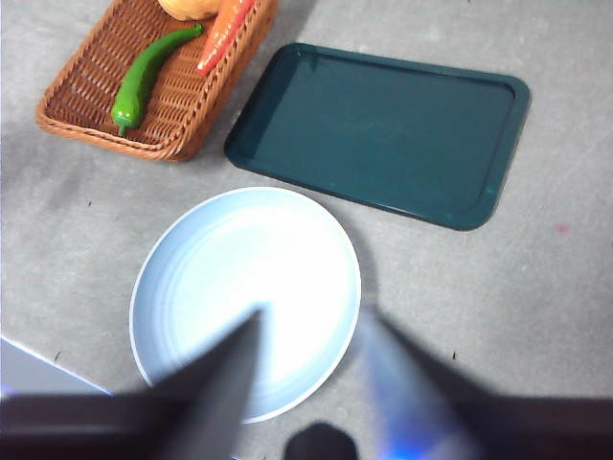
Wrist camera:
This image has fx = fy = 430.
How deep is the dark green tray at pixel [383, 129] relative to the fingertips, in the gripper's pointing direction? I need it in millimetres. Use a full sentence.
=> The axial distance from the jaws to the dark green tray at pixel [383, 129] is 315 millimetres.
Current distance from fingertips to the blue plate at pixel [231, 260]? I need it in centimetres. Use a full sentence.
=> Measured from the fingertips, the blue plate at pixel [231, 260] is 28.3 centimetres away.
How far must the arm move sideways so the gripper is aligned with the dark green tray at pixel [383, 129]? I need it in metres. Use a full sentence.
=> Seen from the wrist camera, the dark green tray at pixel [383, 129] is offset from the fingertips by 0.066 metres right.
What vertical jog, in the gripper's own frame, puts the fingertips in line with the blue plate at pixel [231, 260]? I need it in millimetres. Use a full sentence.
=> The TCP, moving up or down in the end effector's frame to center on the blue plate at pixel [231, 260], needs to go 98 millimetres down.
